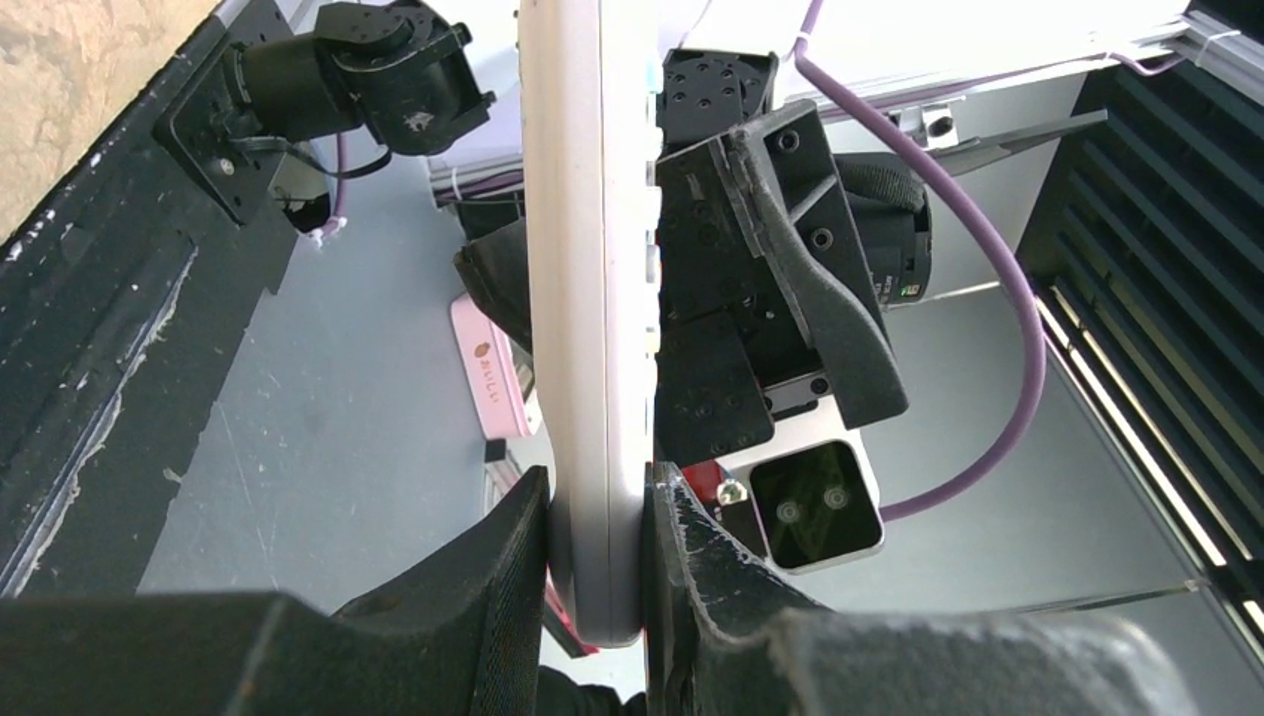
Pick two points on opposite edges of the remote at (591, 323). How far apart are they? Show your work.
Real size ≈ 2.1 cm
Edges: (532, 323), (658, 323)
Size in the image = 658 − 532 = 126 px
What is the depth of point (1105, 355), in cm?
277.7
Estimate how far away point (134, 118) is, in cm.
32.7
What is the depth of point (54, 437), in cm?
25.1
